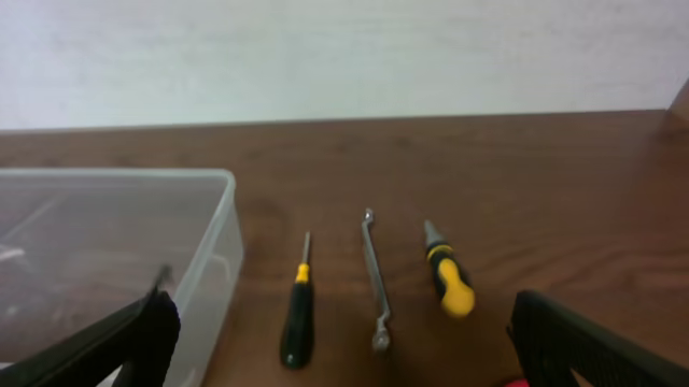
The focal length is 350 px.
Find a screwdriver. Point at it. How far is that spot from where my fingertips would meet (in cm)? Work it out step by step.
Where the fingertips would meet: at (340, 320), depth ≈ 9.5 cm
Screwdriver: at (450, 278), depth ≈ 30.7 cm
Ahead = object depth - fingertip depth = 30.7 - 9.5 = 21.2 cm
Right of the fingertips ≈ 9.6 cm
Down from the fingertips ≈ 4.2 cm
Total distance = sqrt(ahead^2 + right^2 + down^2) = sqrt(21.2^2 + 9.6^2 + 4.2^2) = 23.6 cm
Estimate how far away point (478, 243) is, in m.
0.375
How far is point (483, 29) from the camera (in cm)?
49.9
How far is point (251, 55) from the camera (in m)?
0.526
